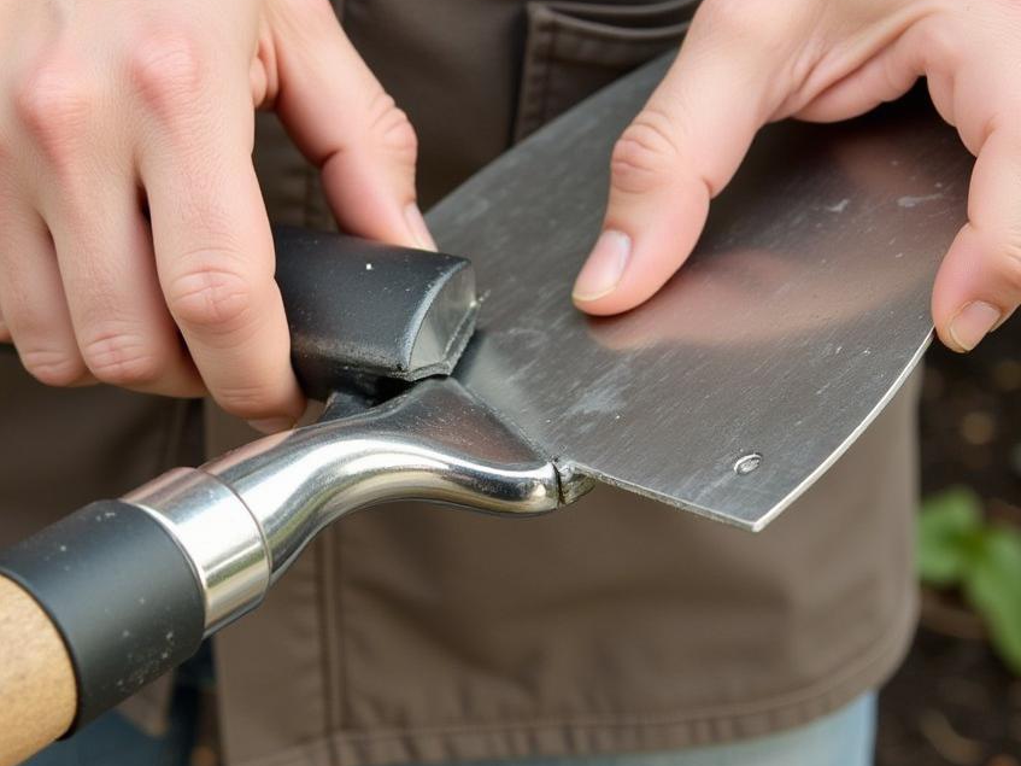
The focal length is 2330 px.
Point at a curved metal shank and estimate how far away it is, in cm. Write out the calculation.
Pixel: (336, 481)
Opposite edges: (169, 530), (521, 437)
Size in pixels = √((521 - 169)² + (530 - 437)²) = 364 px
Real size ≈ 7.6 cm
Depth = focal length × real size / size in pixels = 2330 × 7.6 / 364 = 48.6 cm
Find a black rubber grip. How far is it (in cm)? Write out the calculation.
Pixel: (110, 598)
Opposite edges: (63, 521), (157, 677)
Size in pixels = √((157 - 63)² + (677 - 521)²) = 182 px
Real size ≈ 3.5 cm
Depth = focal length × real size / size in pixels = 2330 × 3.5 / 182 = 44.8 cm
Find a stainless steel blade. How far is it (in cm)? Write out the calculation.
Pixel: (727, 314)
Opposite edges: (461, 362), (946, 247)
Size in pixels = √((946 - 461)² + (362 - 247)²) = 498 px
Real size ≈ 11.8 cm
Depth = focal length × real size / size in pixels = 2330 × 11.8 / 498 = 55.2 cm
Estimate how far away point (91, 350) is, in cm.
51.4
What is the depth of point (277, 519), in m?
0.47
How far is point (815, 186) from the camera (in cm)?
58.1
